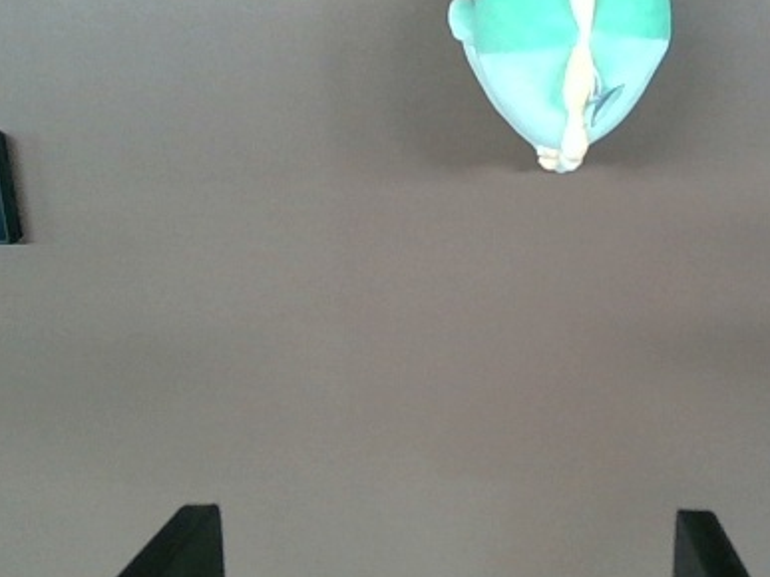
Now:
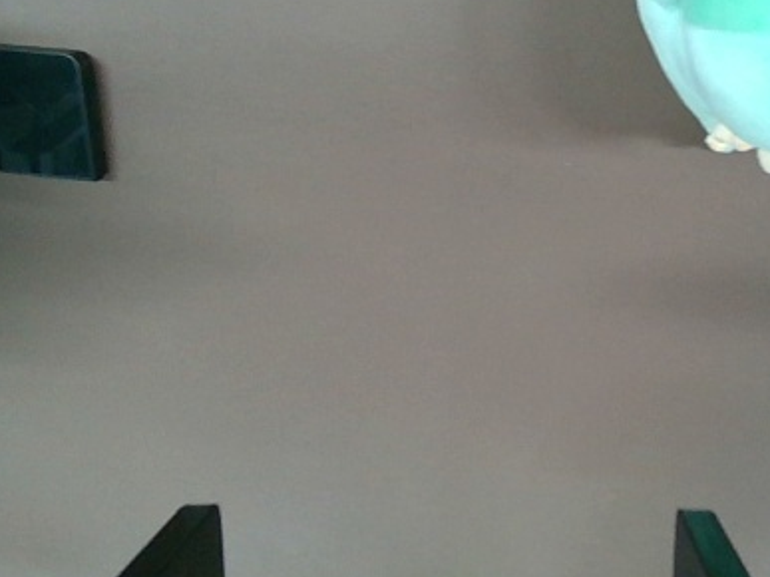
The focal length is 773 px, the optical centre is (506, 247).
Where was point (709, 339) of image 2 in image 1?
[573, 341]
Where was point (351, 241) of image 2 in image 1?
[247, 280]
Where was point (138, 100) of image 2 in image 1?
[48, 169]
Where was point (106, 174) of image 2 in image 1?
[21, 237]
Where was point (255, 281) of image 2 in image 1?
[163, 325]
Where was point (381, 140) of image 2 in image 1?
[266, 187]
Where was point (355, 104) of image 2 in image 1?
[241, 157]
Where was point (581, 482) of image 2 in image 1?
[478, 489]
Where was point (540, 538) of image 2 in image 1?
[447, 549]
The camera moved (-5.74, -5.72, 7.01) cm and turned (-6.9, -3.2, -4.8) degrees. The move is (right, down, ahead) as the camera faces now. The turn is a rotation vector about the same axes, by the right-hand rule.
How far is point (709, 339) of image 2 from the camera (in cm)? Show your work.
Same point in image 1: (573, 341)
Lens distortion: small
With the camera's turn undone = (573, 341) rotated by (6.9, 3.2, 4.8) degrees = (612, 255)
Shift in x = 612 − 709 = -97 px
Pixels from centre = 612 − 506 = 106 px
Depth = (focal length × move right − pixels from centre × move ahead) ÷ shift = (773 × (-5.74) − 106 × 7.01) ÷ (-97) = (-4437.02 − 743.06) ÷ (-97) = -5180.08 ÷ (-97) = 53.4 cm
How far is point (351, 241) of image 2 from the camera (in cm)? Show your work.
Same point in image 1: (247, 280)
Lens distortion: small
With the camera's turn undone = (247, 280) rotated by (6.9, 3.2, 4.8) degrees = (295, 167)
Shift in y = 167 − 241 = -74 px
Pixels from centre = 167 − 247 = -80 px
Depth = (focal length × move down − pixels from centre × move ahead) ÷ shift = (773 × (-5.72) − (-80) × 7.01) ÷ (-74) = (-4421.56 − (-560.8)) ÷ (-74) = -3860.76 ÷ (-74) = 52.2 cm
